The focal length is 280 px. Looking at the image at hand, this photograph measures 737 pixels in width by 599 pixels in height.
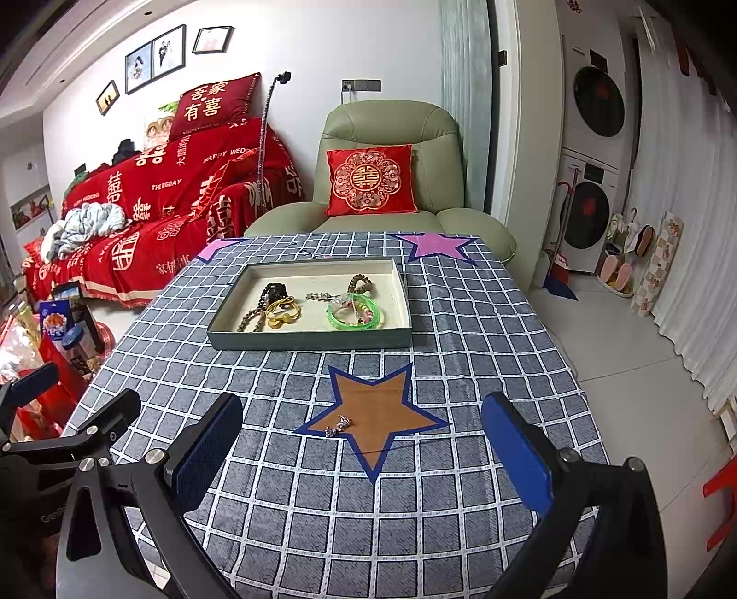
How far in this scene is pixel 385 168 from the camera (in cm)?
115.6

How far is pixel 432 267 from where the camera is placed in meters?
0.563

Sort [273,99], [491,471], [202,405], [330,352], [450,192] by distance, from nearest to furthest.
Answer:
1. [491,471]
2. [202,405]
3. [330,352]
4. [450,192]
5. [273,99]

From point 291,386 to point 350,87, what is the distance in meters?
1.921

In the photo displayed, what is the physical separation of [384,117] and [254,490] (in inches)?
61.45

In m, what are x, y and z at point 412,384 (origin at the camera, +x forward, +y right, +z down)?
(0.330, 0.062, 0.084)

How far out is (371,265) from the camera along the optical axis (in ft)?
1.744

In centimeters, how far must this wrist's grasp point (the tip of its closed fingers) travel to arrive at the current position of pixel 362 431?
17.5

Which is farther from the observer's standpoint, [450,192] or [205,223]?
[450,192]

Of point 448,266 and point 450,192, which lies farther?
point 450,192

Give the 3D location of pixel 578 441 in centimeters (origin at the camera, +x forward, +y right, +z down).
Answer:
(23.4, 25.4, 14.7)

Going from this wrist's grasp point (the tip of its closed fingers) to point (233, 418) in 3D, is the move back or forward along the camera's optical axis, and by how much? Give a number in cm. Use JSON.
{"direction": "back", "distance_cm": 3.1}

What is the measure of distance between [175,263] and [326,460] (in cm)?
132.8

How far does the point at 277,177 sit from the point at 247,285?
120.4 centimetres

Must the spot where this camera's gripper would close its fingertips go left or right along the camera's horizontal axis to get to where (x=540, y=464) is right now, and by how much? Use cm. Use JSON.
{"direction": "right", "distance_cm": 5.1}

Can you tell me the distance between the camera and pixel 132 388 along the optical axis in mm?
311

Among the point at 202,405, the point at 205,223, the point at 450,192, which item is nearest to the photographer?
the point at 202,405

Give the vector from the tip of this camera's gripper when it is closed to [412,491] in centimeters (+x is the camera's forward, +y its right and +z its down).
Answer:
(9.5, 4.7, 12.8)

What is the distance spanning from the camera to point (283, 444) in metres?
0.266

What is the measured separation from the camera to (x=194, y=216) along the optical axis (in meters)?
1.204

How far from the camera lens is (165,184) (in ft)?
4.809

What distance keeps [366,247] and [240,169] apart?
35.50 inches

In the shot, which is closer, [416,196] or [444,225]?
[444,225]

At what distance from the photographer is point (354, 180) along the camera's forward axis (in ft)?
3.828

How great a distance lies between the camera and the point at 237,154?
1425mm

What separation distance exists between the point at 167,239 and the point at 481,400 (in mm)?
1457

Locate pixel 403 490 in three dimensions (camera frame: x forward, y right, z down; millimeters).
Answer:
(226, 40, 164)
